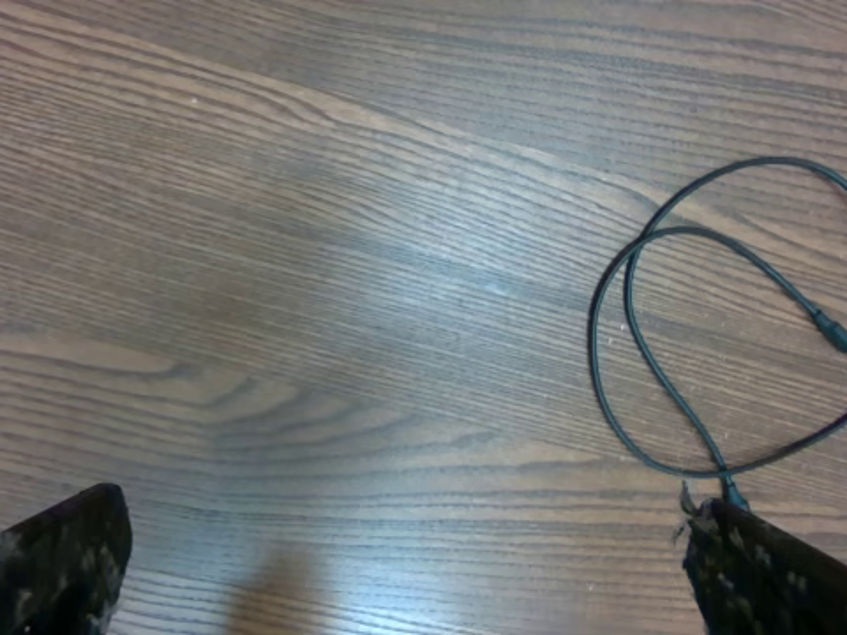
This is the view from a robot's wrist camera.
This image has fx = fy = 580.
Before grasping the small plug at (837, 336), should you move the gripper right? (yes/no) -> Yes.
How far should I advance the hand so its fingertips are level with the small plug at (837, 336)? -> Approx. 24.2 centimeters.
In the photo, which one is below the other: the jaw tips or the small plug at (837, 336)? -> The jaw tips.
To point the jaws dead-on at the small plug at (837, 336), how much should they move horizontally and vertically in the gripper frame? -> Right by 26.0 centimeters, down by 9.3 centimeters.
